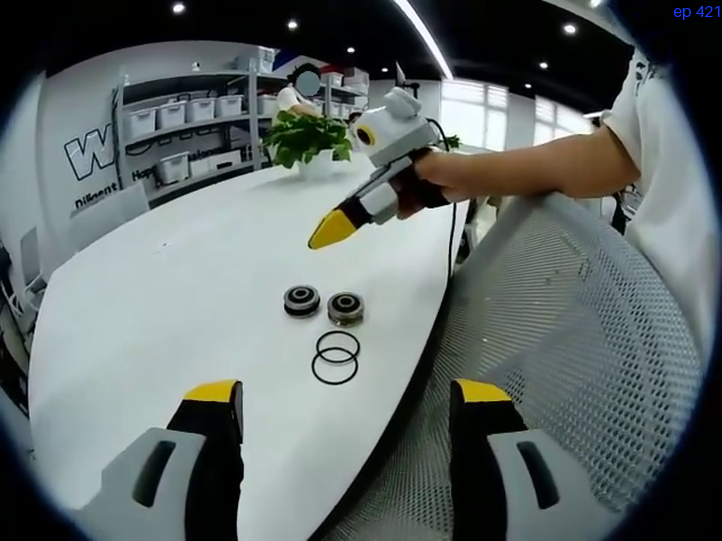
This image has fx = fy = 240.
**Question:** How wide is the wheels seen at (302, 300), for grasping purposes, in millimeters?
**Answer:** 41

